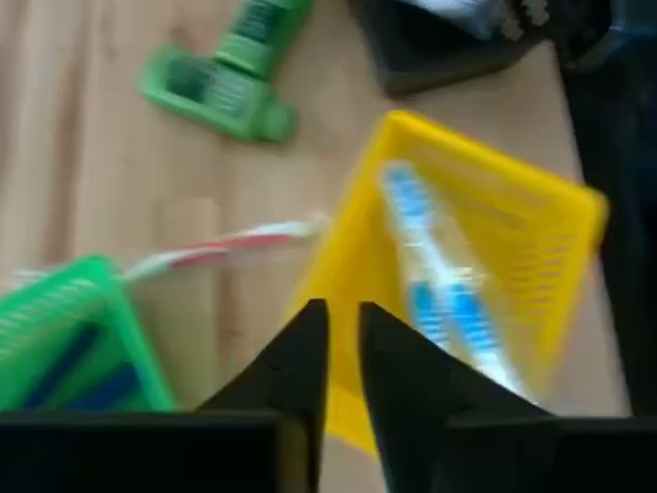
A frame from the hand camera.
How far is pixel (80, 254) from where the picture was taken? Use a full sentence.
Pixel (80, 254) sits 0.258 metres from the camera.

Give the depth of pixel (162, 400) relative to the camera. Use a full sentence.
Pixel (162, 400) lies at roughly 0.206 metres from the camera.

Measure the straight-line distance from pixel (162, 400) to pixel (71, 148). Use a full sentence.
A string stretched from pixel (162, 400) to pixel (71, 148) would measure 0.175 metres.

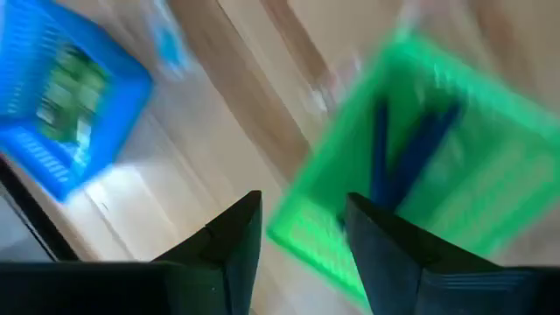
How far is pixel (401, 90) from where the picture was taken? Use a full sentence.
Pixel (401, 90) sits 0.192 metres from the camera.

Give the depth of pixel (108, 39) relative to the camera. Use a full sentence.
Pixel (108, 39) lies at roughly 0.252 metres from the camera.

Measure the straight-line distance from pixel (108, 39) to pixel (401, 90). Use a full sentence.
A string stretched from pixel (108, 39) to pixel (401, 90) would measure 0.252 metres.

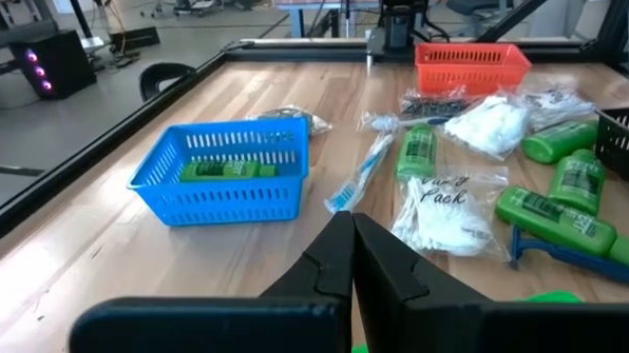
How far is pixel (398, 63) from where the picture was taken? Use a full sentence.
Pixel (398, 63) sits 0.672 metres from the camera.

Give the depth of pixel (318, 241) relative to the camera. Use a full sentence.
Pixel (318, 241) lies at roughly 0.082 metres from the camera.

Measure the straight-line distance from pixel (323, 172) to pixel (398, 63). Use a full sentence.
A string stretched from pixel (323, 172) to pixel (398, 63) would measure 0.390 metres.

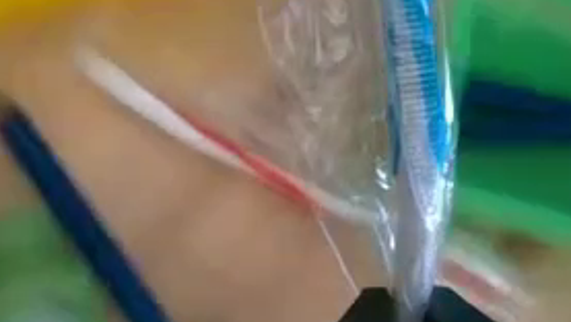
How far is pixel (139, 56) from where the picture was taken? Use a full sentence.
Pixel (139, 56) sits 0.227 metres from the camera.

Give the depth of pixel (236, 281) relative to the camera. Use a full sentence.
Pixel (236, 281) lies at roughly 0.212 metres from the camera.

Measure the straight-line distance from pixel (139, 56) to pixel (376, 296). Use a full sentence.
A string stretched from pixel (139, 56) to pixel (376, 296) would measure 0.153 metres.

